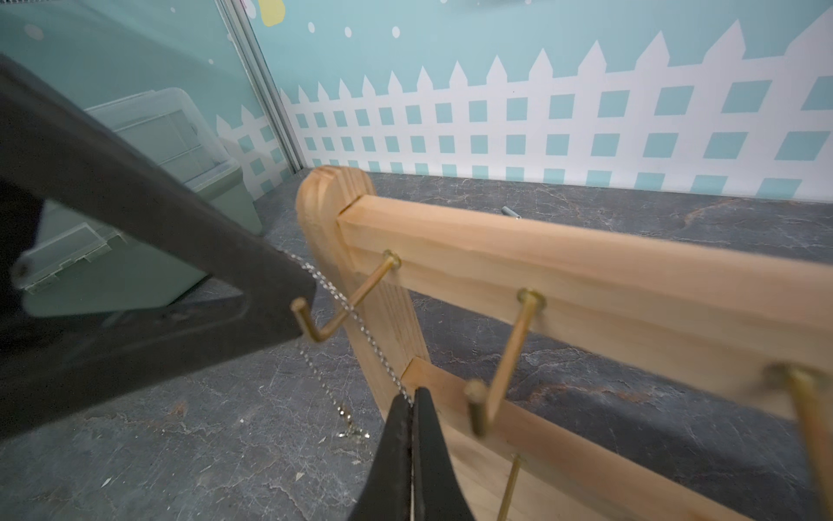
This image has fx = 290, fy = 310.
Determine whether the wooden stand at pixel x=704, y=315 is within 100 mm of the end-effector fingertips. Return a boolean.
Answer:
True
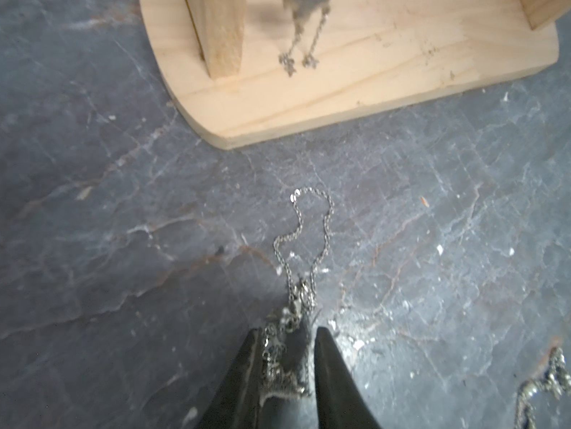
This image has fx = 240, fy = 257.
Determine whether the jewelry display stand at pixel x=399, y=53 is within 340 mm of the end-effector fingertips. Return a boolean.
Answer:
True
